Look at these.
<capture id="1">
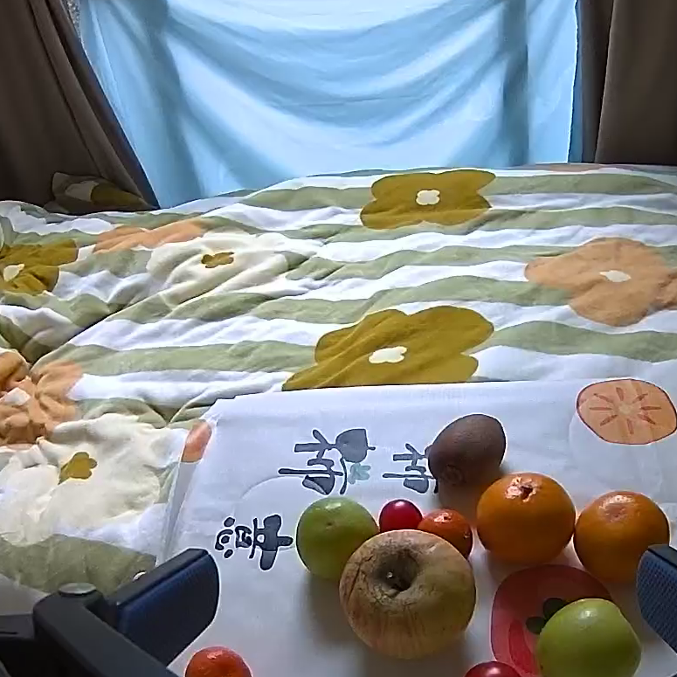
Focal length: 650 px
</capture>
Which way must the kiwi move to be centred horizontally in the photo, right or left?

left

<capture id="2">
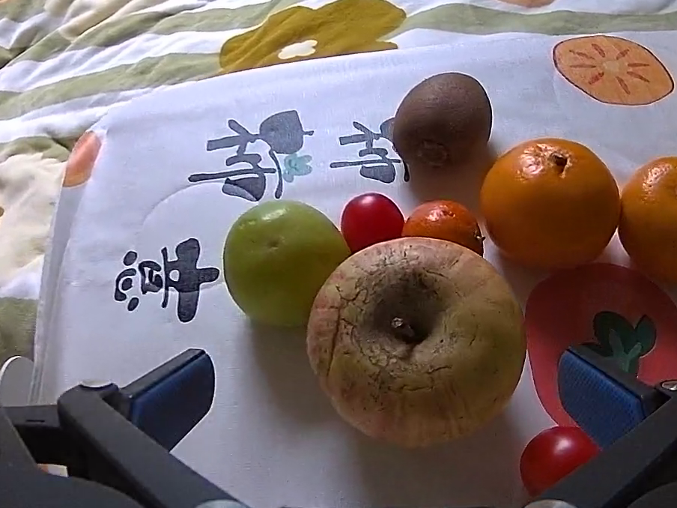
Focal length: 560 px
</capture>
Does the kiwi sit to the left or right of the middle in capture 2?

right

